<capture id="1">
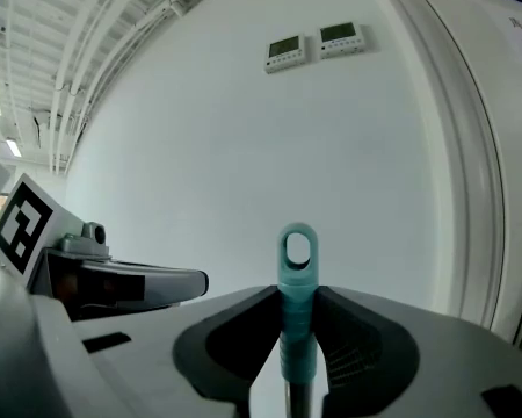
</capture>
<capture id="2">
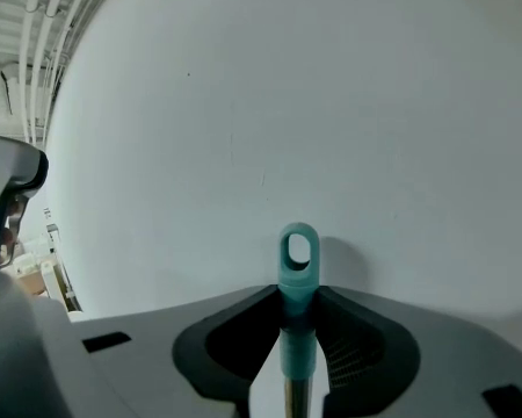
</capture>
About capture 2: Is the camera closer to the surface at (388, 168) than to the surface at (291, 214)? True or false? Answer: true
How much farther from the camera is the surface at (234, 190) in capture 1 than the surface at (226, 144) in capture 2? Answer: 20.7 cm
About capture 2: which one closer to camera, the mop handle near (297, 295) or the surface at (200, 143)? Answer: the mop handle near (297, 295)
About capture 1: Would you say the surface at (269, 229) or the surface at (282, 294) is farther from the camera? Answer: the surface at (269, 229)
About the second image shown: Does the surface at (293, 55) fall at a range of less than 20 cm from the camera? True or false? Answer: true
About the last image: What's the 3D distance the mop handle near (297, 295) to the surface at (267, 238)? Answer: 4.4 cm
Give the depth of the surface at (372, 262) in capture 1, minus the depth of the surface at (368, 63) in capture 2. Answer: 13.3 cm
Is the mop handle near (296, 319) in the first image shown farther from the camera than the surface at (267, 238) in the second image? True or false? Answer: false
